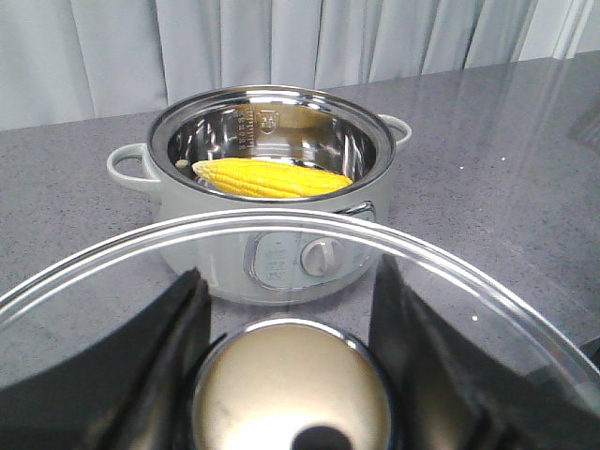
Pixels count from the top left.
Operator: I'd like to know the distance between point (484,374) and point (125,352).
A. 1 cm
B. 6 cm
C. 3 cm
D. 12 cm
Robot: B. 6 cm
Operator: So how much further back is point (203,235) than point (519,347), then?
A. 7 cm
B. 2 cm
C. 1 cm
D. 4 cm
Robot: D. 4 cm
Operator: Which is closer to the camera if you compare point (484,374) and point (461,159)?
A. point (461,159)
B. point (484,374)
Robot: B. point (484,374)
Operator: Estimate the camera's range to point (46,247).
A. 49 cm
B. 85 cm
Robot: A. 49 cm
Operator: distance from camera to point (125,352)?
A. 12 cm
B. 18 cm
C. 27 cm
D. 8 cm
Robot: D. 8 cm
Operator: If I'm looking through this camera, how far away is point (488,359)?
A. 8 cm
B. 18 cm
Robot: A. 8 cm
